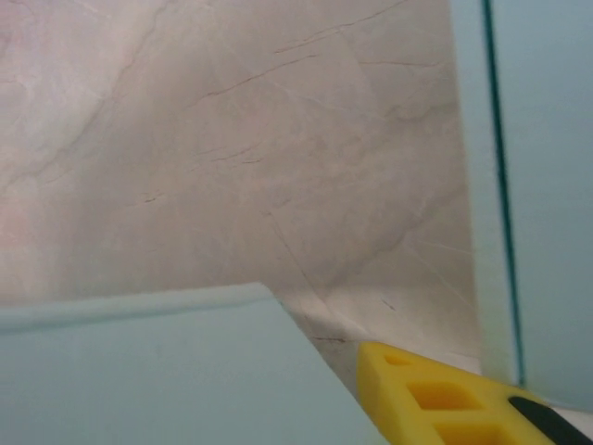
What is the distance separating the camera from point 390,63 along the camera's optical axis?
0.412 feet

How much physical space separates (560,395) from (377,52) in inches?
4.43

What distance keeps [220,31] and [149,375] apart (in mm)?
155

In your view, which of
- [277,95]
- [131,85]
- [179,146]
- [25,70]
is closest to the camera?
[277,95]

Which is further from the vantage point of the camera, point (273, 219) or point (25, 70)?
point (25, 70)

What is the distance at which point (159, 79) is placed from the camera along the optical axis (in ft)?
0.631

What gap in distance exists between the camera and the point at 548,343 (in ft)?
0.223

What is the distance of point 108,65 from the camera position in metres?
0.218

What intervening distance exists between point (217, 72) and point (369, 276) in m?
0.116

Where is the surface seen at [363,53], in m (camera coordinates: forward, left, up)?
(0.131, -0.026, 0.062)

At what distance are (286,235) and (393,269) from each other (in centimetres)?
4.5

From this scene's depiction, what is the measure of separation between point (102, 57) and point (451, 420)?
25.5 cm

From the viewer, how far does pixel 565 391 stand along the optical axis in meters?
0.067

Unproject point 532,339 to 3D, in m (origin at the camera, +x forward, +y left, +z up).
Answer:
(0.069, -0.046, -0.022)

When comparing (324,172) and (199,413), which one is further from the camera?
(324,172)

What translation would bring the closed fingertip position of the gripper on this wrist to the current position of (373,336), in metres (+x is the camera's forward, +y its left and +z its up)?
(0.037, -0.028, -0.005)

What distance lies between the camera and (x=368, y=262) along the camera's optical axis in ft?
0.428

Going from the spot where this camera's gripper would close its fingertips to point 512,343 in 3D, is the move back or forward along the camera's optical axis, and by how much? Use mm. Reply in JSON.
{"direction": "back", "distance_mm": 22}

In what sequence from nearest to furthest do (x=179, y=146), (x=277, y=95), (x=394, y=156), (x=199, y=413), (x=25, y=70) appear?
1. (x=199, y=413)
2. (x=394, y=156)
3. (x=277, y=95)
4. (x=179, y=146)
5. (x=25, y=70)

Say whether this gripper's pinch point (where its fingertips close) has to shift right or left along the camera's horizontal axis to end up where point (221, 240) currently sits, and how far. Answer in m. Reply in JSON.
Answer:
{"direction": "left", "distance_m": 0.034}

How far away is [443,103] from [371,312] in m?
0.075

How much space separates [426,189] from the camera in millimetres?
119

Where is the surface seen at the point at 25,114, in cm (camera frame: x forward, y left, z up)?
(28.0, 20.7, 8.5)

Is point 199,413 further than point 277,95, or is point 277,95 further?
point 277,95

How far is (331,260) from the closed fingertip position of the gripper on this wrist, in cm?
5.2

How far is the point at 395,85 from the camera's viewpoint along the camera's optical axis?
0.410ft

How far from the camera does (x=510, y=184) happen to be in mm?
70
